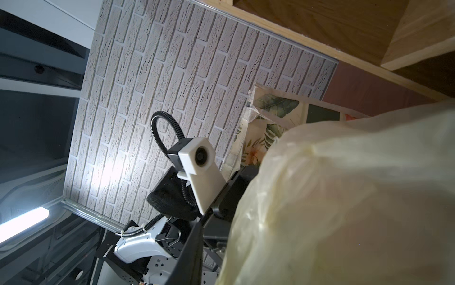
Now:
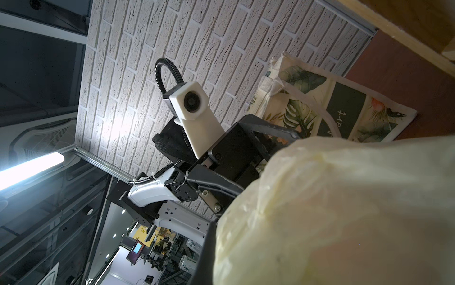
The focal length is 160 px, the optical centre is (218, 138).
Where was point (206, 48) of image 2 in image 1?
[191, 89]
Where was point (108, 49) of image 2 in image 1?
[100, 99]
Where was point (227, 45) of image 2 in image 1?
[211, 84]
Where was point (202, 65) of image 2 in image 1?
[189, 104]
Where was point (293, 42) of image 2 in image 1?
[270, 75]
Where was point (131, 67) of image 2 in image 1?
[122, 113]
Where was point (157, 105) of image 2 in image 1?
[148, 146]
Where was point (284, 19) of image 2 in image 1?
[258, 58]
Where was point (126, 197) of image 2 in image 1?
[111, 253]
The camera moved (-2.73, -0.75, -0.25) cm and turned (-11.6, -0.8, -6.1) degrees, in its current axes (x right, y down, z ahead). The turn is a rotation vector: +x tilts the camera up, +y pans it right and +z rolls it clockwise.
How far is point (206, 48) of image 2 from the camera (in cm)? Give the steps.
Same point in image 1: (191, 89)
Lens distortion: small, but non-square pixels can throw off triangulation
Estimated depth ~ 62.9 cm
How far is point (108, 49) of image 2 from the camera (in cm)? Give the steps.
Same point in image 1: (100, 99)
Lens distortion: small, but non-square pixels can throw off triangulation
Estimated depth ~ 66.9 cm
